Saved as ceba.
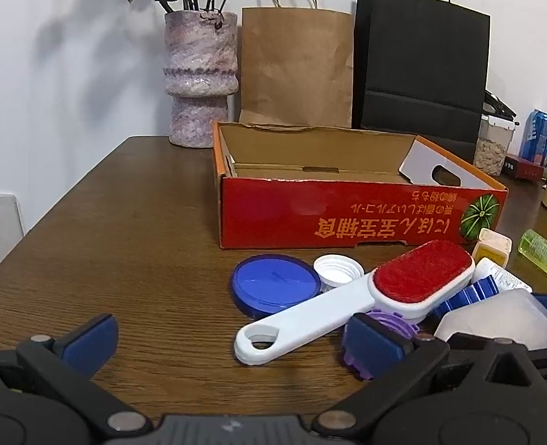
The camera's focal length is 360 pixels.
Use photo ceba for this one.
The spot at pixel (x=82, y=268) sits 277 mm from the camera.
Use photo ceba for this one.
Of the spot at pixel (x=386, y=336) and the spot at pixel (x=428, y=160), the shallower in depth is the spot at pixel (x=386, y=336).
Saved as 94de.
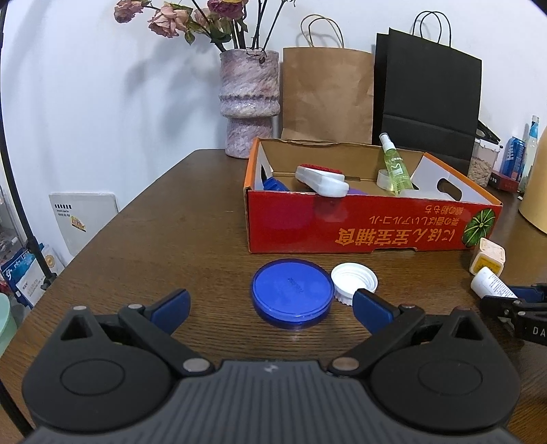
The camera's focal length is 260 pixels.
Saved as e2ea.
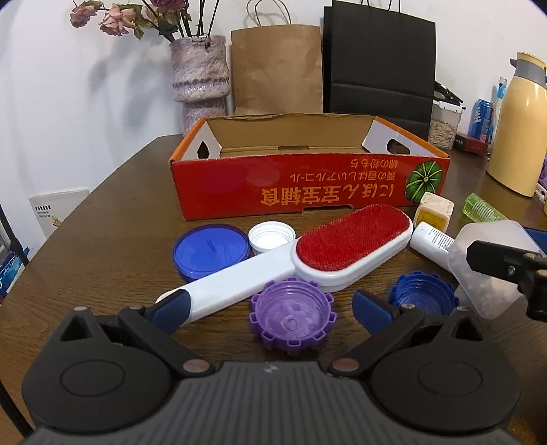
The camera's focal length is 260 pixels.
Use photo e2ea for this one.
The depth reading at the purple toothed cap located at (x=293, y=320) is 150 mm.
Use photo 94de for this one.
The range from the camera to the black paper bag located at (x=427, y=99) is 424 mm.
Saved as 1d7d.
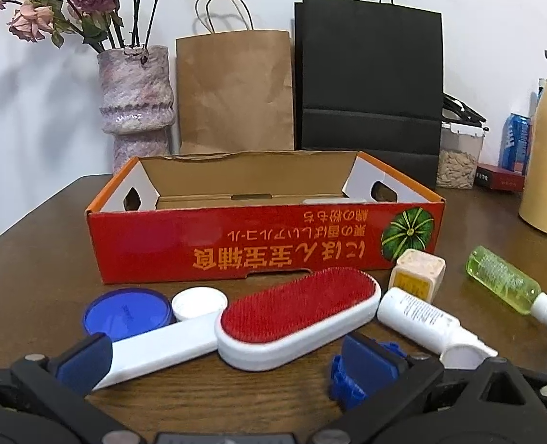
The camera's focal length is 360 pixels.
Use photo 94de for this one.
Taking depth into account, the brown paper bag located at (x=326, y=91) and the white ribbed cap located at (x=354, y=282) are 450 mm apart.
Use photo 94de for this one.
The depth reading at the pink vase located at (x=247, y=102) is 465 mm.
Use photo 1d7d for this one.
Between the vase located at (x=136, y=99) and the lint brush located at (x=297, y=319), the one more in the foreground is the lint brush.
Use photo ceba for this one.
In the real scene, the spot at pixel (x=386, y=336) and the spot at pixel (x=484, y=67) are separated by 669 mm, point to point.
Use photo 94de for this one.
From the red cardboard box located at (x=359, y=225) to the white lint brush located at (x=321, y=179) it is 68 mm.
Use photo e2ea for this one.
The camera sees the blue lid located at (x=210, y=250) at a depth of 209 mm.
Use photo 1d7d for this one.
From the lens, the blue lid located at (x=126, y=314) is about 237 mm away.
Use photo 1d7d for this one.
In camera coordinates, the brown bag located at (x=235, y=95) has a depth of 593 mm.
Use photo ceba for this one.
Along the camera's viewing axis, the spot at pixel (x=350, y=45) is 593 mm out.
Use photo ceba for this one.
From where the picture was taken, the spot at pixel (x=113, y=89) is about 655 mm away.
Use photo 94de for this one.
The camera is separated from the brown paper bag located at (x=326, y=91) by 490 mm.
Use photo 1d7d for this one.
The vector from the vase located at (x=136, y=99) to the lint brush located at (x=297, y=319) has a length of 467 mm.
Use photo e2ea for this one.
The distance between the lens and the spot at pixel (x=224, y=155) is 436 mm.
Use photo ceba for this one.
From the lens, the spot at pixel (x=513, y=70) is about 668 mm away.
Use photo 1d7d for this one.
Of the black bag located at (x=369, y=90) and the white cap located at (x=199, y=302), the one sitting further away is the black bag.
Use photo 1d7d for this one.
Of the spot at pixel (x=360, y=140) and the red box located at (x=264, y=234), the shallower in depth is the red box located at (x=264, y=234).
